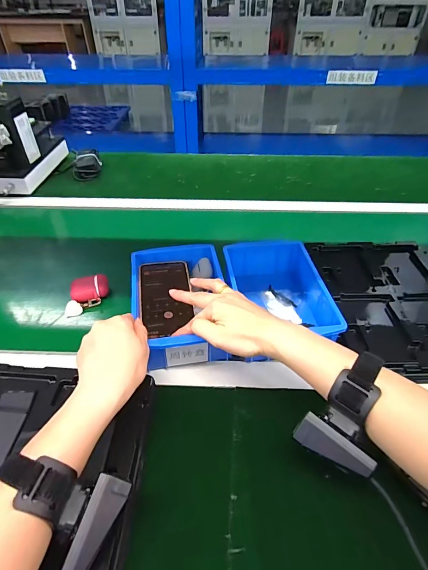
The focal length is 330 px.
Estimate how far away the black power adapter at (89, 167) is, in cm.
90.2
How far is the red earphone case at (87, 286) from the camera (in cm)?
54.0
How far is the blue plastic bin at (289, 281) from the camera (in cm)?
51.4
